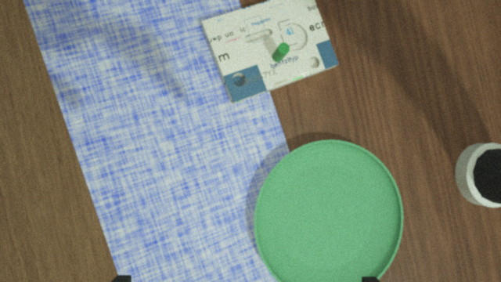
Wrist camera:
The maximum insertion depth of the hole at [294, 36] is 5 mm.
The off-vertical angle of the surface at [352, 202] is 90°.
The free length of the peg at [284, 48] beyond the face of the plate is 29 mm.
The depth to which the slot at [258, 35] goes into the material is 6 mm.
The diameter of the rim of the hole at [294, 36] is 36 mm.
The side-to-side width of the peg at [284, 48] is 14 mm.
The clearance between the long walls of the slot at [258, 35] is 10 mm.
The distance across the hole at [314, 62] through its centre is 15 mm.
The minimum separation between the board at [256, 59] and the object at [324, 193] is 79 mm.
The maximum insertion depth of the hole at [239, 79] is 12 mm.
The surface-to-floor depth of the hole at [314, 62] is 8 mm.
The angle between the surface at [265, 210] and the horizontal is 22°.
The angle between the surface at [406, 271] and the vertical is 90°.
